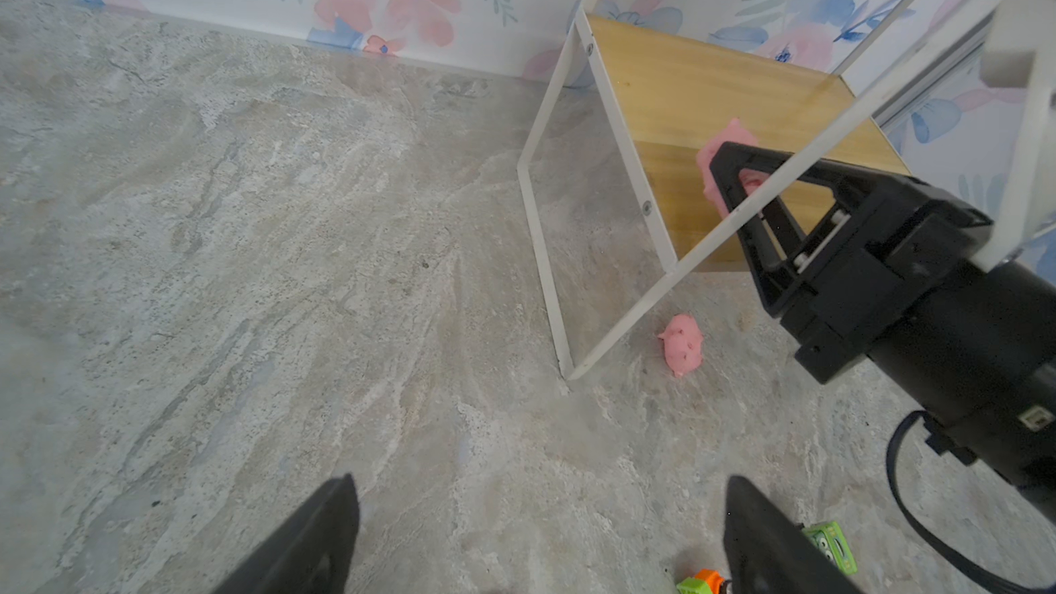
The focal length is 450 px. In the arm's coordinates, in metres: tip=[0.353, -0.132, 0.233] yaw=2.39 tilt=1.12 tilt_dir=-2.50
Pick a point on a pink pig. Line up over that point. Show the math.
Pink pig: at (679, 336)
Spot straight below the gripper: (404, 561)
Gap right in the picture: about 0.202 m
Gap up in the picture: about 0.150 m
Picture right, in the arm's axes = (cos(yaw), sin(yaw)) = (cos(2.39), sin(2.39)) = (-0.731, 0.683)
Picture up, in the arm's axes = (-sin(yaw), cos(yaw)) = (-0.683, -0.731)
Move = gap right * picture right + gap up * picture up = 0.202 * (-0.731, 0.683) + 0.150 * (-0.683, -0.731) = (-0.250, 0.028) m
Target = tip + move = (0.353, -0.132) + (-0.250, 0.028) = (0.103, -0.104) m
Distance to move = sqrt((-0.250)^2 + 0.028^2) = 0.252 m
Lined up before moving (within 0.02 m)? 0.252 >= 0.02, so no
